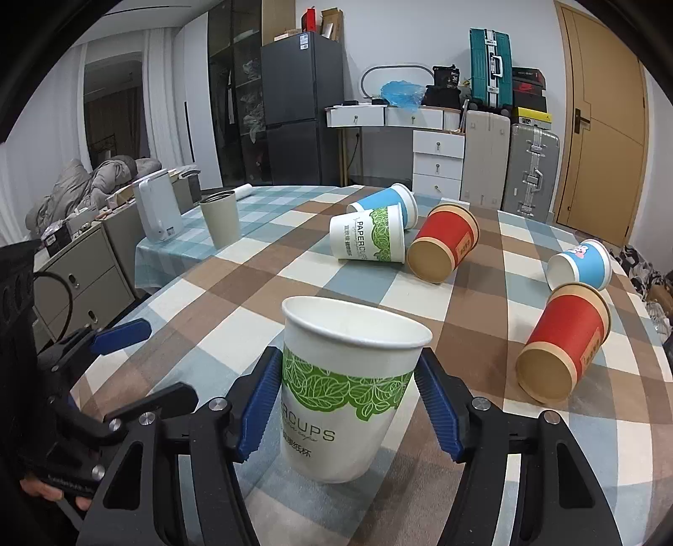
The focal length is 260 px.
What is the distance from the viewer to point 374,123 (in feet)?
4.943

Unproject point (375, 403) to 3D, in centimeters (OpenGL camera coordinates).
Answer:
(1.0, -4.0, -8.5)

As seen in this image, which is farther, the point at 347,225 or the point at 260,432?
the point at 347,225

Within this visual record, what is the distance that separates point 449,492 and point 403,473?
0.105 feet

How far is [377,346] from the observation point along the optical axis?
7.9 cm

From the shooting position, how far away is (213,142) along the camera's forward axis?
2168mm

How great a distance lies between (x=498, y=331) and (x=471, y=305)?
0.041 meters

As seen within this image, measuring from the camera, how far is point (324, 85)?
155.3cm

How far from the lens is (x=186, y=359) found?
0.198m

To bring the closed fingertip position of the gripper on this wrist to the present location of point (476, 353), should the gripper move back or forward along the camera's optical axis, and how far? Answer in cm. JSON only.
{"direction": "forward", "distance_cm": 6.2}

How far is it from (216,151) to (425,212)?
2739 millimetres

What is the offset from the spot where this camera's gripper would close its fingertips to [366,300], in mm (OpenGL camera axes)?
(17, 27, -129)

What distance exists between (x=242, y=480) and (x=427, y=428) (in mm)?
124

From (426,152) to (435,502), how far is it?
1.812 m

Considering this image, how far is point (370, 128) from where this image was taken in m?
1.932

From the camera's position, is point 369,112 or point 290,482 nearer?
point 290,482

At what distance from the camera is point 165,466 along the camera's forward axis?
50 millimetres

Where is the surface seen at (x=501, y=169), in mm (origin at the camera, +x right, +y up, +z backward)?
(991, 782, -1318)

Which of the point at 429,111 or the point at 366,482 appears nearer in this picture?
the point at 366,482

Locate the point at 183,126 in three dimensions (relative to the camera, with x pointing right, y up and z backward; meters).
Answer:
(-1.923, 1.918, -2.099)

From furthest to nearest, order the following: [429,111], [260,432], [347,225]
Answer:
[429,111] → [347,225] → [260,432]

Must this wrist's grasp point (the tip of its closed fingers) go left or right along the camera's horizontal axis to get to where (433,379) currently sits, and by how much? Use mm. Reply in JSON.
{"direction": "right", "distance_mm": 32}

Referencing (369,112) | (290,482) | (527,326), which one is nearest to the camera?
(290,482)

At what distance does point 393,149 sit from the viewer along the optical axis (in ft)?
6.432

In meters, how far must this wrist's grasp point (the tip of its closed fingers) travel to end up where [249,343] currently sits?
0.125

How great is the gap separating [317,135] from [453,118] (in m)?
1.014

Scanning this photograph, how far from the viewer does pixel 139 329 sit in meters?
0.162
